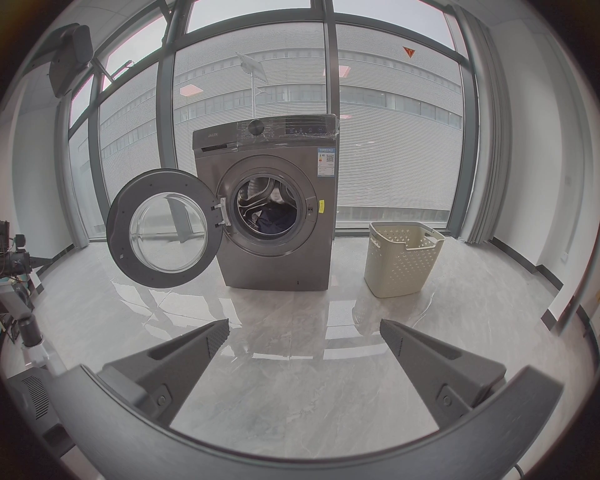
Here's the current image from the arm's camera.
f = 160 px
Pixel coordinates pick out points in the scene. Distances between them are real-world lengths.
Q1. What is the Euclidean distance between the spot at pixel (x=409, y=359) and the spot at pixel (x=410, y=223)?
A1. ~40.0 in

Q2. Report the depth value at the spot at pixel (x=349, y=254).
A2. ~47.7 in

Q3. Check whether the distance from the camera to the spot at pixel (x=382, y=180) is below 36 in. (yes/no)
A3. no

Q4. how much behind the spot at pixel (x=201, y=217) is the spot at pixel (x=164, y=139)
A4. ~17.4 in

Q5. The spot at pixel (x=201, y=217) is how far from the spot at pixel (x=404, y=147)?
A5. ~63.3 in

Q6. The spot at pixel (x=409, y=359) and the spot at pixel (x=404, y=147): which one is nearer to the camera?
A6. the spot at pixel (x=409, y=359)

